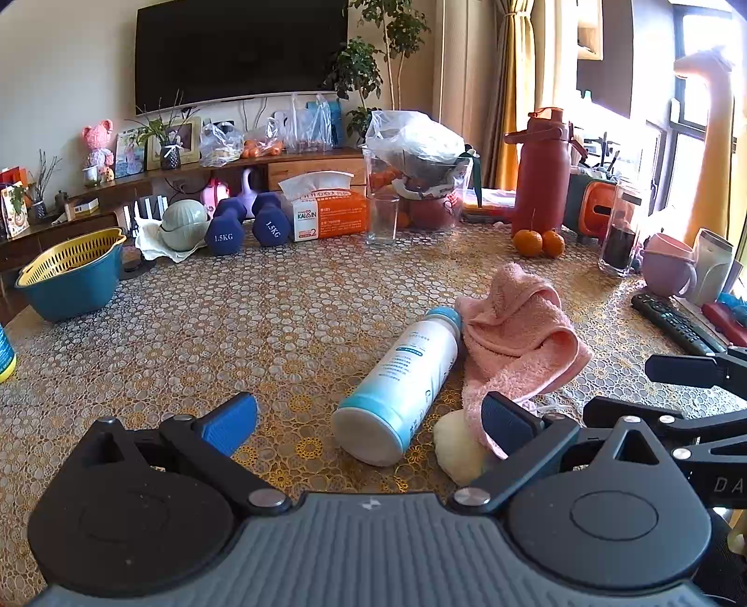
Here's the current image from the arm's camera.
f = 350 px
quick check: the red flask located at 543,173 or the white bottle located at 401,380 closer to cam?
Closer: the white bottle
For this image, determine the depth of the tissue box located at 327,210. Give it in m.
0.553 m, roughly.
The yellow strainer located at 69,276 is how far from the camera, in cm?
The depth is 30.7 cm.
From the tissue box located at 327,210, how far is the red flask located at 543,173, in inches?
Straight line: 15.2 in.
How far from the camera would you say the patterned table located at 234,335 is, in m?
It's about 0.342 m away.
